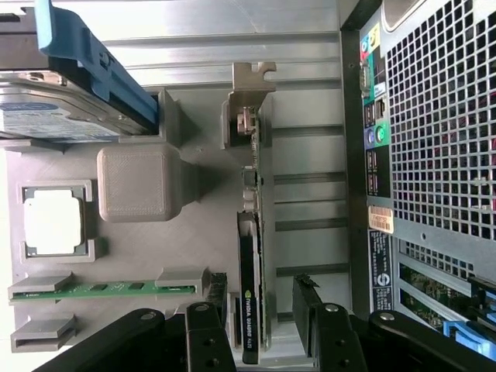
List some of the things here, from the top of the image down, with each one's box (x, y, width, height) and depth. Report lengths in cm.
computer processor: [0, 0, 158, 143]; 10.9 cm
silver hard drive: [0, 71, 147, 72]; 13.1 cm
gray plastic box: [97, 143, 101, 79]; 11.2 cm
computer processor: [23, 190, 61, 64]; 23.1 cm
green RAM stick: [11, 281, 184, 20]; 23.5 cm

